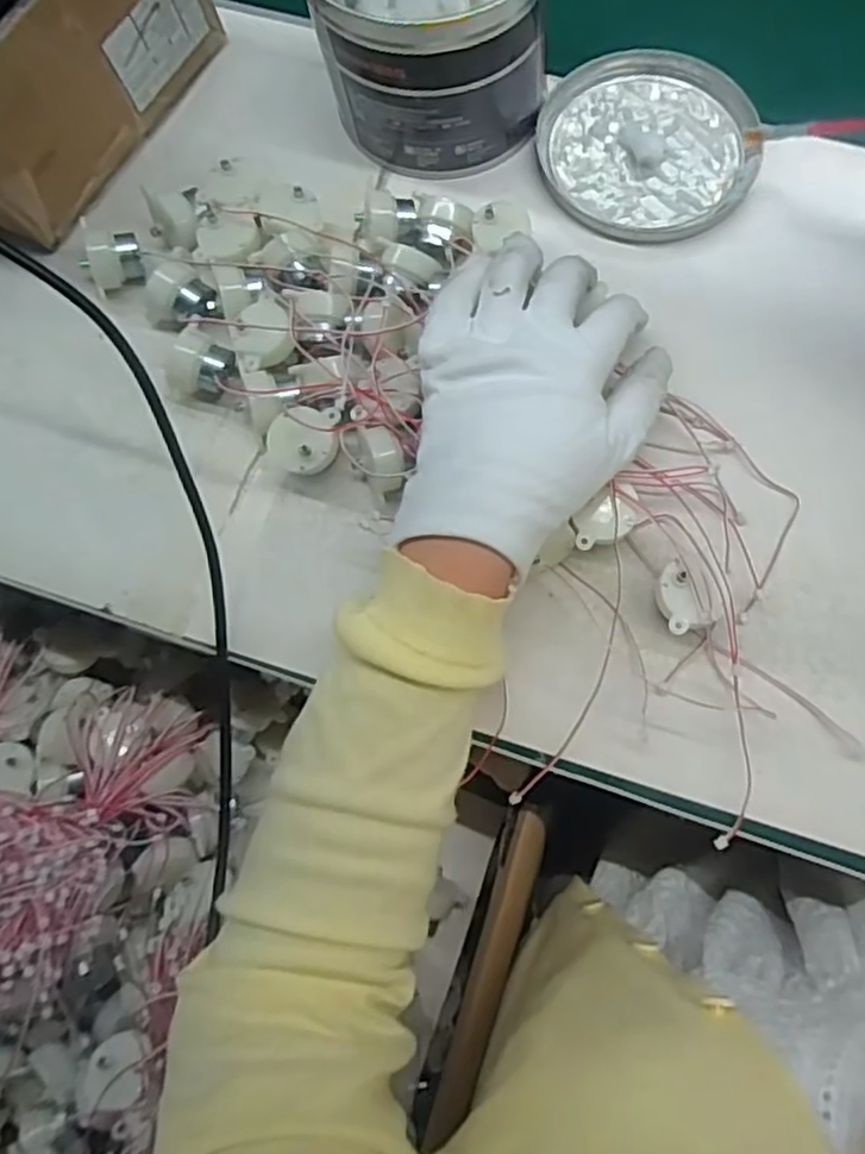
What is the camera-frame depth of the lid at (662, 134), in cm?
45.1
